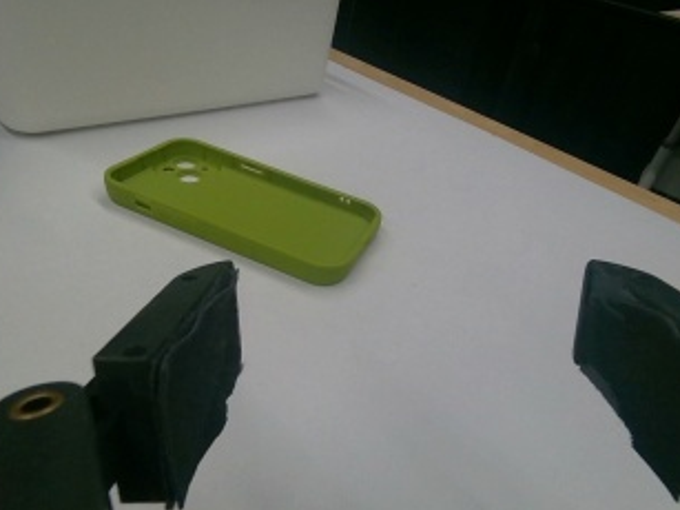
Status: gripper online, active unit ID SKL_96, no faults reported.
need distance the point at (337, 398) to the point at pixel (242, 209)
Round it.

14 cm.

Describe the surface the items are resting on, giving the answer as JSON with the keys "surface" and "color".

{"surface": "table", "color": "white"}

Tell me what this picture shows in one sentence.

A green phone case lies on a white table between two dark gripper fingers, with a pale, smooth-sided object behind it.

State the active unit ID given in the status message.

The unit ID is SKL_96.

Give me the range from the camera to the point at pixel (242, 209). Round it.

29 cm.

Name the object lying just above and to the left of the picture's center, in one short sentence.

It is a green phone case.

